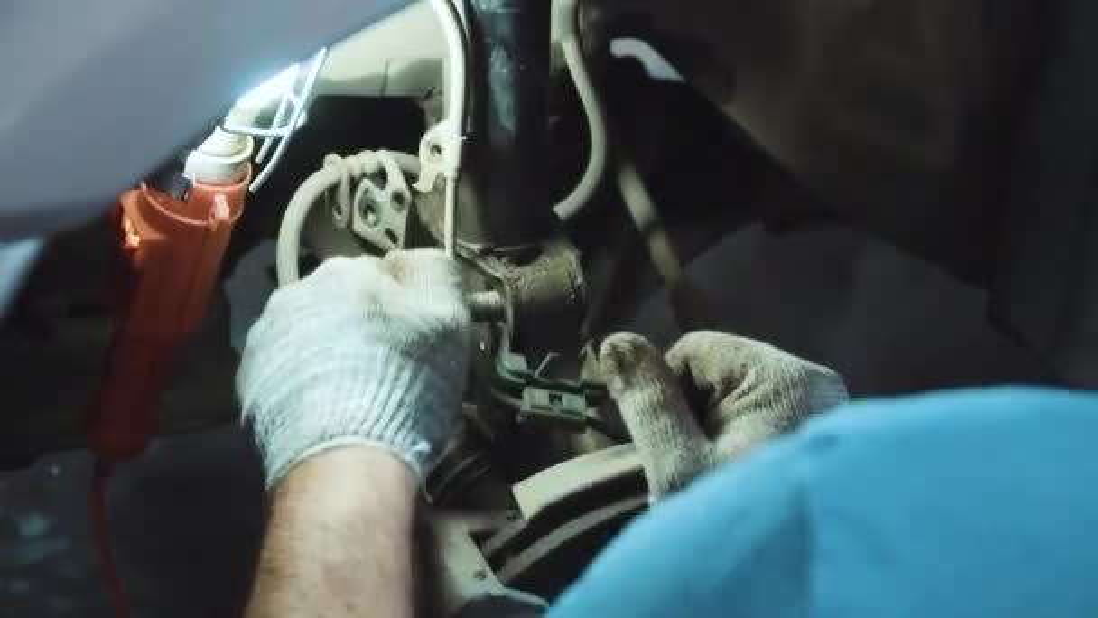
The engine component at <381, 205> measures 0.04 m across.
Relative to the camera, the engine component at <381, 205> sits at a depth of 1.28 m.
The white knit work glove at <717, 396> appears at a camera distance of 1.16 m.
